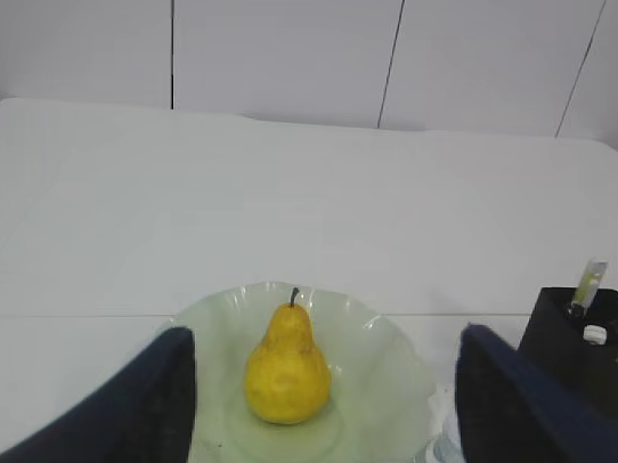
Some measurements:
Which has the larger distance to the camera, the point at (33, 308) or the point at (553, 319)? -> The point at (33, 308).
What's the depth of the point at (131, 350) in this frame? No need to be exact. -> Approx. 49 cm.
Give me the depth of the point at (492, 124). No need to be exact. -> Approx. 114 cm.
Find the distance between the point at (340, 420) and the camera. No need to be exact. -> Approx. 45 cm.
